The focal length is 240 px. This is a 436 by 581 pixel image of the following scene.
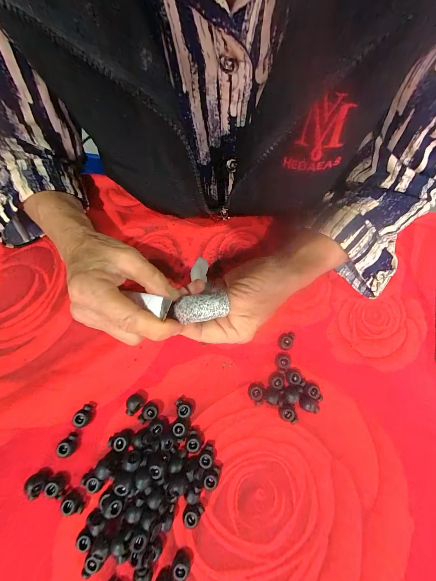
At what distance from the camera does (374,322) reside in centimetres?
26.7

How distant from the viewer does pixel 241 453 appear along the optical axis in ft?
0.759

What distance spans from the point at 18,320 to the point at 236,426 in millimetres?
252

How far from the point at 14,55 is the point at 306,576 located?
46.7 cm

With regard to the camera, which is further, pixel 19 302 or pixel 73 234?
pixel 19 302

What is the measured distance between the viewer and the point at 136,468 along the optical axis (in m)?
0.206

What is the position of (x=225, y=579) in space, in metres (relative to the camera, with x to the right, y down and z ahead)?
(0.007, 0.245, 0.204)

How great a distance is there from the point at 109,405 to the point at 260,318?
17.2 cm

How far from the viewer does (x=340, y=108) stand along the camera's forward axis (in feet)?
0.546

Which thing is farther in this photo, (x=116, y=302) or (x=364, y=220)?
(x=364, y=220)

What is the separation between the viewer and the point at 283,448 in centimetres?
23.2

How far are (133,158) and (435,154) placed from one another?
0.307 metres

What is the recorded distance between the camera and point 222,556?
0.682ft

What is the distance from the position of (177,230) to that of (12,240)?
0.184 metres

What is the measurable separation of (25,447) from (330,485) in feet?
0.936

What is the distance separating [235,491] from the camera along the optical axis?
0.727 ft

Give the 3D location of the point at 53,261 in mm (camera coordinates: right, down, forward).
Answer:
(-186, -33, 272)

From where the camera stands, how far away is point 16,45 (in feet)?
0.563

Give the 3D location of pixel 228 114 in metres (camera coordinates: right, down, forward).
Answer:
(0.009, -0.138, 0.189)

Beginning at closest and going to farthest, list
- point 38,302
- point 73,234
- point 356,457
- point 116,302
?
point 116,302
point 73,234
point 356,457
point 38,302

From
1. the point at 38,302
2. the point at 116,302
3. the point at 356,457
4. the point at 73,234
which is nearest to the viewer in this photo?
the point at 116,302

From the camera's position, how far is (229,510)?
21.7 cm

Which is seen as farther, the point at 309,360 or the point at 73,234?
the point at 309,360
